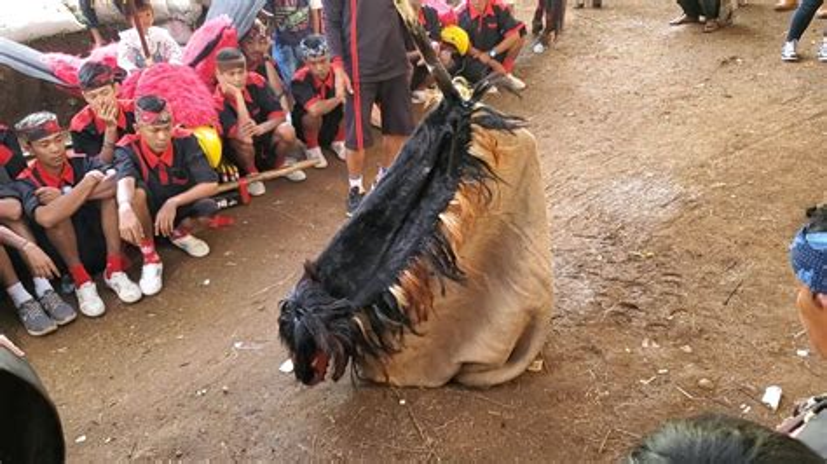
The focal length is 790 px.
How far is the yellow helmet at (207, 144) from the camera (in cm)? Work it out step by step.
Endpoints: (197, 127), (218, 167)
Real span: about 24.8 cm
Apparent span = sqrt((218 - 197)^2 + (167 - 127)^2) = 45 px
Distance = focal length * real span / apparent span = 790 * 24.8 / 45 = 435.4 cm
